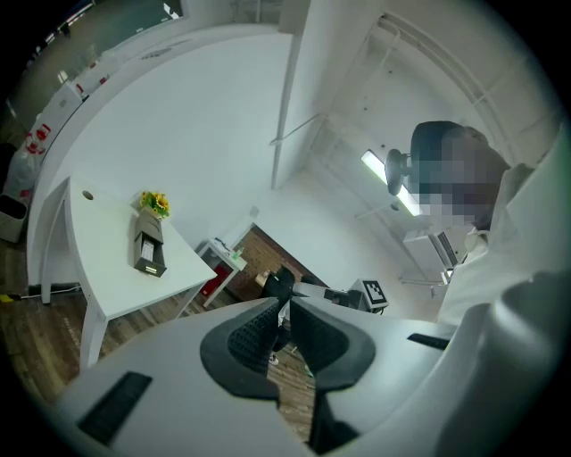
[request] Farther one, the spot at pixel (x=318, y=290) or the spot at pixel (x=322, y=130)?
[reply] spot at pixel (x=322, y=130)
[request] 2.5 ft — is the spot at pixel (x=284, y=353) closer than that to the camera? (Y/N)
[reply] N.
[request] I'd like the distance from the camera to the spot at pixel (x=370, y=203). Give it in feet. Number only.
[reply] 8.3
[request] What's the distance from my viewpoint to the spot at pixel (x=397, y=253), in feet? Number only.
[reply] 9.3
[request] From the camera's point of view, is the spot at pixel (x=313, y=218) or the spot at pixel (x=201, y=188) farther away?
[reply] spot at pixel (x=313, y=218)
